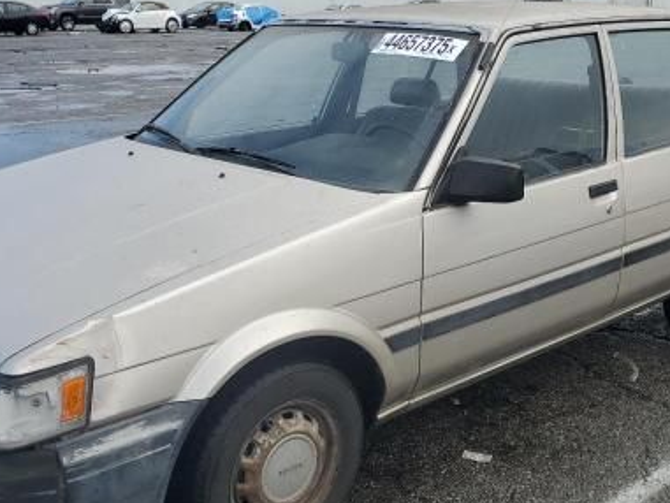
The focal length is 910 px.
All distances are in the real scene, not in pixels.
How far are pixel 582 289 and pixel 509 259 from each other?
56 cm

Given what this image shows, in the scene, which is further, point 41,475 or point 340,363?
point 340,363

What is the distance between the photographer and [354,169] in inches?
123

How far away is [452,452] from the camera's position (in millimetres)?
3604

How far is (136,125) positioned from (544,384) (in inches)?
344

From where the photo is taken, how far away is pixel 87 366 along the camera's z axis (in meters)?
2.24

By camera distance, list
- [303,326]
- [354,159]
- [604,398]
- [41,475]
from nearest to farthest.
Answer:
[41,475] → [303,326] → [354,159] → [604,398]

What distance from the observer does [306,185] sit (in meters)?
3.03

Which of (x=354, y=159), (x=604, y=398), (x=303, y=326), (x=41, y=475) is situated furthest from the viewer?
(x=604, y=398)

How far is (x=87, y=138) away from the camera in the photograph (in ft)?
35.4

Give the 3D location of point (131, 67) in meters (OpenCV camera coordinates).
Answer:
(-4.92, -4.42, 21.96)

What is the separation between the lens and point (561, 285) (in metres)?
3.54

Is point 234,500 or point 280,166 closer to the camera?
point 234,500

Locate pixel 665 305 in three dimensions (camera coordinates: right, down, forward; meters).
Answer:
(1.70, 0.28, 4.71)

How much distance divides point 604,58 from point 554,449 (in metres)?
1.60

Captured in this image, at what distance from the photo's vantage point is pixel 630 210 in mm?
3782

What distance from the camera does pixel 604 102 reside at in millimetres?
3744

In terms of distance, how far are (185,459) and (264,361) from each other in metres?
0.36

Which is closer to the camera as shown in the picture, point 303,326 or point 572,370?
point 303,326

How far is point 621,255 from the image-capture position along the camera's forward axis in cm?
380

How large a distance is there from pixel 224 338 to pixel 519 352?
4.90ft

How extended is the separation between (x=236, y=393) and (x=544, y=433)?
1716 mm

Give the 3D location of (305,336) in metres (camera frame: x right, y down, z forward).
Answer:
(-0.09, 0.25, 2.64)
